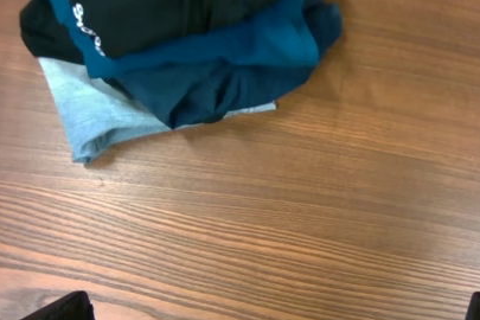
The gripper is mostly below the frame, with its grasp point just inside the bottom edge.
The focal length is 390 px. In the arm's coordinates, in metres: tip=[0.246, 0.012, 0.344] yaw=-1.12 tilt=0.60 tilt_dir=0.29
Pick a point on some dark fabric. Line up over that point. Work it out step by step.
Dark fabric: pixel (152, 1)
Where the gripper would land: (246, 244)
Error right in the picture ≈ -0.083 m
Error up in the picture ≈ 0.197 m
Picture right, in the arm's axes = (cos(yaw), sin(yaw)) = (cos(-1.12), sin(-1.12)) = (0.436, -0.900)
Picture up, in the arm's axes = (-sin(yaw), cos(yaw)) = (0.900, 0.436)
Move = error right × picture right + error up × picture up = -0.083 × (0.436, -0.900) + 0.197 × (0.900, 0.436) = (0.141, 0.161) m
New position = tip + move = (0.246, 0.012) + (0.141, 0.161) = (0.387, 0.173) m
Distance to move = √(0.141² + 0.161²) = 0.214 m
Lined up before moving (within 0.02 m)? 0.214 ≥ 0.02, so no
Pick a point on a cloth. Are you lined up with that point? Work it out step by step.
Cloth: pixel (104, 119)
Where the gripper would land: (246, 244)
Error right in the picture ≈ -0.151 m
Error up in the picture ≈ 0.129 m
Picture right, in the arm's axes = (cos(yaw), sin(yaw)) = (cos(-1.12), sin(-1.12)) = (0.436, -0.900)
Picture up, in the arm's axes = (-sin(yaw), cos(yaw)) = (0.900, 0.436)
Move = error right × picture right + error up × picture up = -0.151 × (0.436, -0.900) + 0.129 × (0.900, 0.436) = (0.050, 0.192) m
New position = tip + move = (0.246, 0.012) + (0.050, 0.192) = (0.296, 0.204) m
Distance to move = √(0.050² + 0.192²) = 0.198 m
Lined up (within 0.02 m)? 0.198 ≥ 0.02, so no
